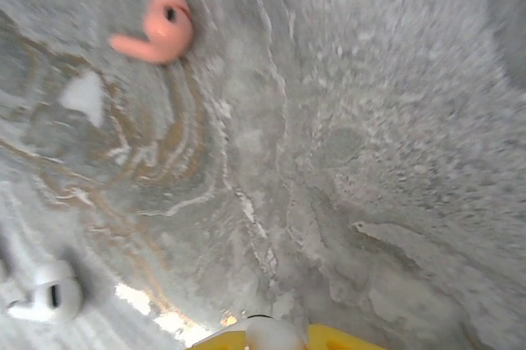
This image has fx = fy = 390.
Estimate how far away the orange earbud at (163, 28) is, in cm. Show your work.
Actual size ≈ 2.5 cm
Edges: (135, 57), (188, 4)
Size in the image = √((188 - 135)² + (57 - 4)²) = 75 px
Distance = focal length · actual size / size in the image = 390 · 2.5 / 75 = 13.0 cm
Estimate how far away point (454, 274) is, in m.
0.107
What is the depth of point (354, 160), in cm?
11.5
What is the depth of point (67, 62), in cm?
14.8
